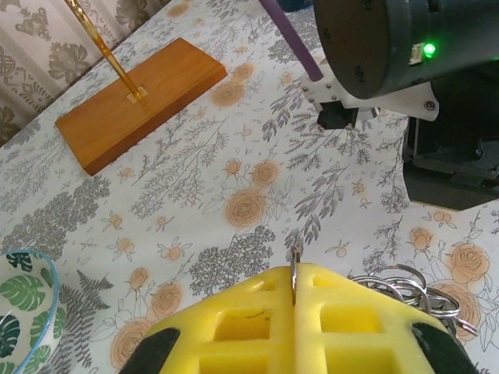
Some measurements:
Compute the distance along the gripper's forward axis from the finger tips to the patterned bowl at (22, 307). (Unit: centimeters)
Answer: around 16.9 cm
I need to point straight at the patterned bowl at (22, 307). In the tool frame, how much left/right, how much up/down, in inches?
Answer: left: 9.7 in / down: 8.1 in
